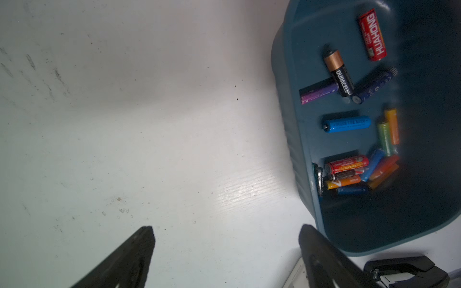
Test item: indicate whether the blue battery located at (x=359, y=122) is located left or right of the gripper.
right
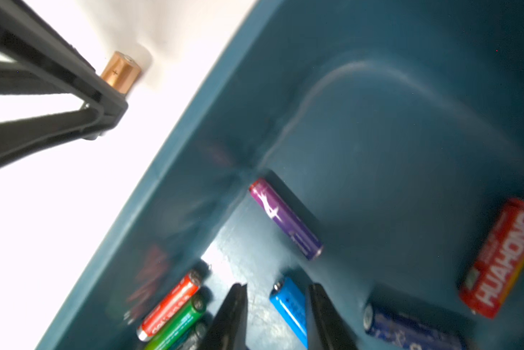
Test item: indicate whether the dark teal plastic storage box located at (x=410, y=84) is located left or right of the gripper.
right
